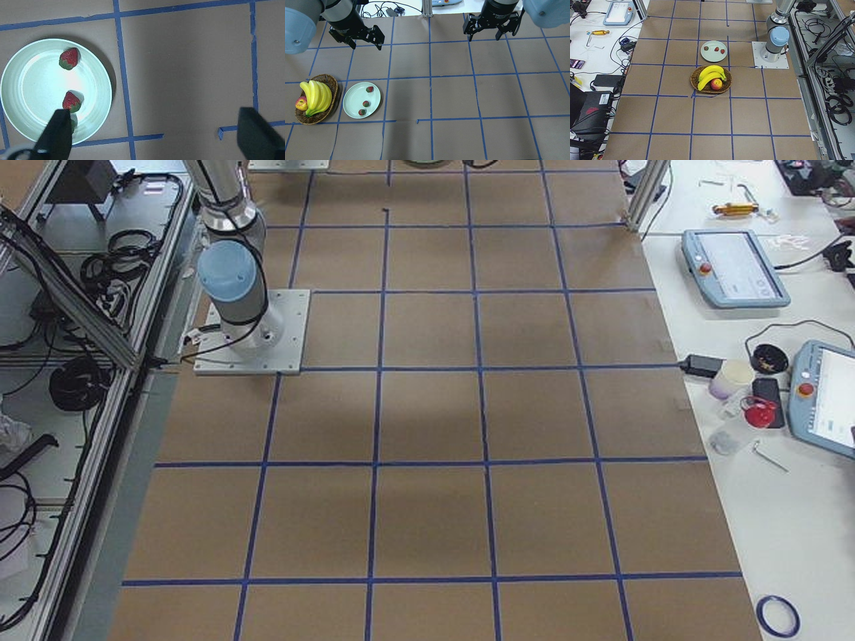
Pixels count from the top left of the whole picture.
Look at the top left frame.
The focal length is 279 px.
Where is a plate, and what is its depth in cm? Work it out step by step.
Position in the image: (28, 85)
Opposite edges: (0, 85), (111, 96)
Size in the image = √((111 - 0)² + (96 - 85)²) = 112 px
Real size ≈ 19.6 cm
Distance = focal length × real size / size in the image = 279 × 19.6 / 112 = 48.8 cm
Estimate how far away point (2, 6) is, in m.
0.486
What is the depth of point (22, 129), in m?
0.505
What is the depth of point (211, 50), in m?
0.500
